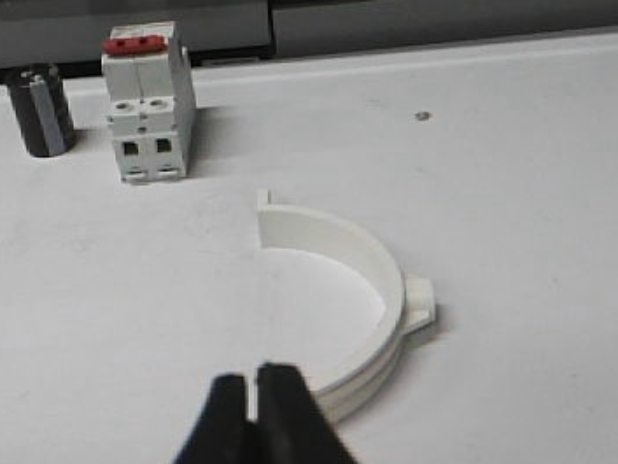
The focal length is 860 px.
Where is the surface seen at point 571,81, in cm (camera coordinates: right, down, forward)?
(14.9, -8.6, 50.4)

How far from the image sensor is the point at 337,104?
0.51 metres

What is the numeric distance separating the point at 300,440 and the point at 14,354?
0.29 meters

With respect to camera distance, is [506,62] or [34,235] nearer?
[34,235]

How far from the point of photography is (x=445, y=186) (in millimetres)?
429

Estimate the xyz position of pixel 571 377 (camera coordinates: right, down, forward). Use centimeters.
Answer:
(9.5, 5.2, 32.4)

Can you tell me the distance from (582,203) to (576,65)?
140mm

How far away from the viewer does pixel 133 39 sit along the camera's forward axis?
1.400 ft

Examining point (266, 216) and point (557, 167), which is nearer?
point (266, 216)

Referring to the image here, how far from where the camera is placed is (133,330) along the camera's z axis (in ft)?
1.19

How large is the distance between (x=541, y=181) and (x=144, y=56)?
0.673ft

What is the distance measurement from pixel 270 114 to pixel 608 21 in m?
0.23

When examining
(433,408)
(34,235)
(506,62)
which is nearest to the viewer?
(433,408)

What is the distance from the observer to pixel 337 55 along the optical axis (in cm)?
55.8

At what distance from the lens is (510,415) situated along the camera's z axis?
1.023ft

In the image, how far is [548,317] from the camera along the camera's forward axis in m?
0.35

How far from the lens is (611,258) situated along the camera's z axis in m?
0.38

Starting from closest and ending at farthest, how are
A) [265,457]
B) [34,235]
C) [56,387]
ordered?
[265,457] < [56,387] < [34,235]

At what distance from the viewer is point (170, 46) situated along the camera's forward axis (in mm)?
438

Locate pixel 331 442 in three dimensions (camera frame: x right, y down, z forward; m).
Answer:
(0.002, 0.022, 0.091)

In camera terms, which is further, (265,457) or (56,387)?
(56,387)

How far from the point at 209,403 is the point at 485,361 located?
0.25 metres

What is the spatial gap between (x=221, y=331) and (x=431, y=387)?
0.292 ft
